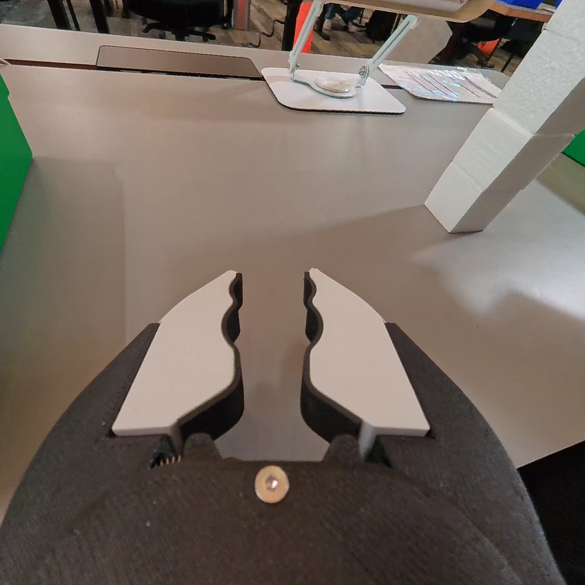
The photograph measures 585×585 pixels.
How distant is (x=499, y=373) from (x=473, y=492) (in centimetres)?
19.2

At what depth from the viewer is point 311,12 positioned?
0.373 m

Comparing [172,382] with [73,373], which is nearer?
[172,382]

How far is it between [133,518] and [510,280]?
0.324 meters

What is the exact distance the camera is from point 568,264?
0.304 m

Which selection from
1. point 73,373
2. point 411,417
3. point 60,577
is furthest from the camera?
point 73,373

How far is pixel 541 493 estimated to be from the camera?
25.0 cm

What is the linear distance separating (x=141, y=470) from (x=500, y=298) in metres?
0.291

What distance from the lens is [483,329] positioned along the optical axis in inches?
9.11

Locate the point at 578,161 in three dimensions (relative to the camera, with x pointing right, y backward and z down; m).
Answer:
(0.449, -0.476, -0.209)

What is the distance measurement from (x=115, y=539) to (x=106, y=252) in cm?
21.3

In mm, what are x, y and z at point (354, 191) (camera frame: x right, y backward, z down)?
(67, -318, -114)

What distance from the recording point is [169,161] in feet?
0.953

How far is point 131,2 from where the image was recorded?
143.7 centimetres

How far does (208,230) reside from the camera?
241mm

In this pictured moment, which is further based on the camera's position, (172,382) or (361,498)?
(172,382)

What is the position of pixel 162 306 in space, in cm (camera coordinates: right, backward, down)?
(-9.1, -18.9, 0.9)

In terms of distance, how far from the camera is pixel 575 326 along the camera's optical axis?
25.1 centimetres

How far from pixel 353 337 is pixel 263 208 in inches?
8.35

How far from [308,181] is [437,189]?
0.135m

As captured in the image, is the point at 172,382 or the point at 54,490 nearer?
the point at 54,490

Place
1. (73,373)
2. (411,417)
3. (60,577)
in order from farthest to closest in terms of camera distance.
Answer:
(73,373) > (411,417) > (60,577)

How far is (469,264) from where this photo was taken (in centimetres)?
27.6
